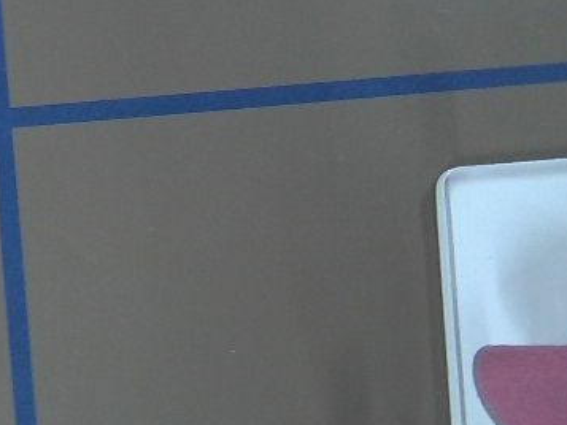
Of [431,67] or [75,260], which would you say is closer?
[75,260]

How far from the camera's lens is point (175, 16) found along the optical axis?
369 millimetres

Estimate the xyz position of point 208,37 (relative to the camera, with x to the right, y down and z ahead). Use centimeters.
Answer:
(-3.8, -8.9, 37.2)

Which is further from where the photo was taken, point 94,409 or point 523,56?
point 523,56

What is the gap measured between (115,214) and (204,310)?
6.5cm

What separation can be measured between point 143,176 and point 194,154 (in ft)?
0.092

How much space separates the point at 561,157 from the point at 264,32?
170mm

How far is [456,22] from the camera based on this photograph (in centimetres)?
39.7

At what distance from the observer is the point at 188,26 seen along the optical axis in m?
0.371

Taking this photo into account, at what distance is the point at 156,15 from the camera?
368mm

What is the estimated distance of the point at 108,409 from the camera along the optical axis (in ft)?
1.178

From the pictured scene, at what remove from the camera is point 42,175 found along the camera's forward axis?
0.355 metres

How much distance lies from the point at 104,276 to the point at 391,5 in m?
0.203

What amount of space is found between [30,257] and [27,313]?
27 mm

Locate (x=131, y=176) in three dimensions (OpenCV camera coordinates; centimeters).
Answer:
(-7.6, -1.8, 36.3)

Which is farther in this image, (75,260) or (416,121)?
(416,121)

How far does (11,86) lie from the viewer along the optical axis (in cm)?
35.3

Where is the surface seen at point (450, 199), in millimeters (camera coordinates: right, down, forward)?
(85, -7, 392)

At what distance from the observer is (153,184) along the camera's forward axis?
1.199 ft

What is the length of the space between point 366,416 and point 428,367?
41mm

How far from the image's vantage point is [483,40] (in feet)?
1.312
